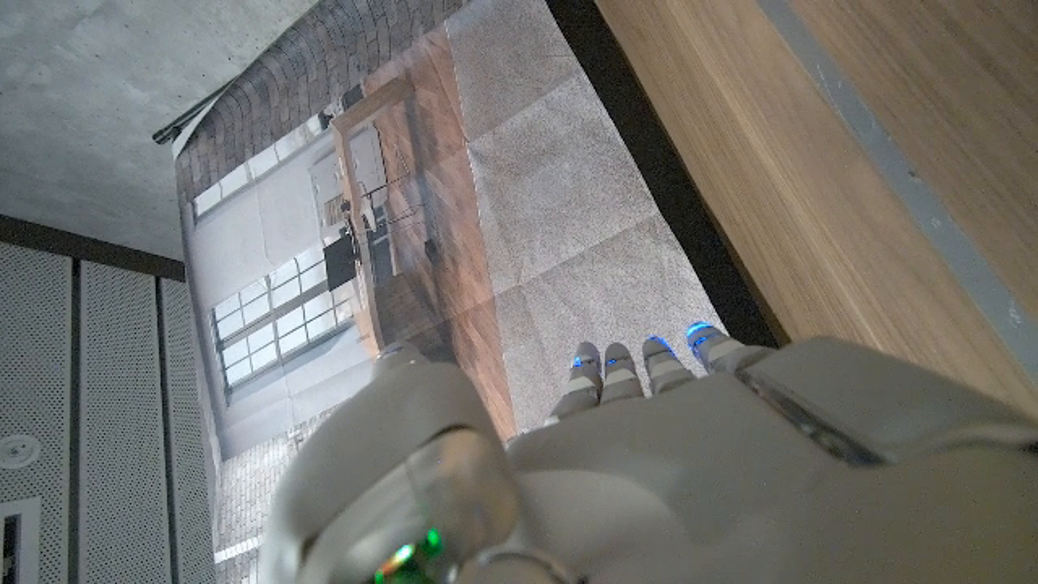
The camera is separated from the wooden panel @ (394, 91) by sixty-one centimetres.
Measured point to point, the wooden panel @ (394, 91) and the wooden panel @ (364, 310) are thirty-five centimetres apart.
